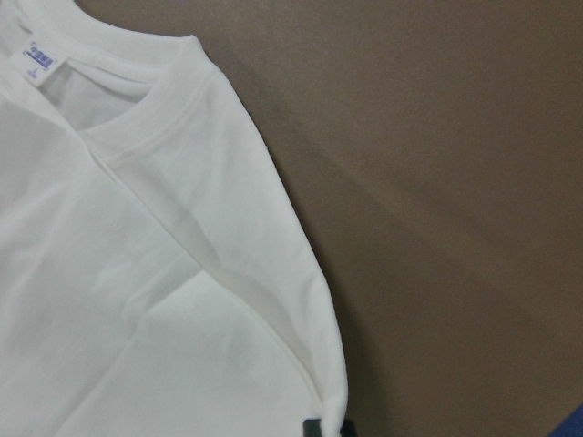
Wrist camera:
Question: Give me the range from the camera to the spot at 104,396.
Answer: around 0.213 m

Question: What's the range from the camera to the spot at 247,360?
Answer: around 0.195 m

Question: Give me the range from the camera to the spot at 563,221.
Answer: around 0.175 m

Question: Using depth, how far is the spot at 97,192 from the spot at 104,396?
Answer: around 0.105 m

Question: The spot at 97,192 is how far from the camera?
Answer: around 0.226 m

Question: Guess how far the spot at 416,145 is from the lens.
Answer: around 0.193 m

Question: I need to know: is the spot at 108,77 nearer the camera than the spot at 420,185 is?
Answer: no

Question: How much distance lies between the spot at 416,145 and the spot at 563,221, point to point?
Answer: around 0.068 m

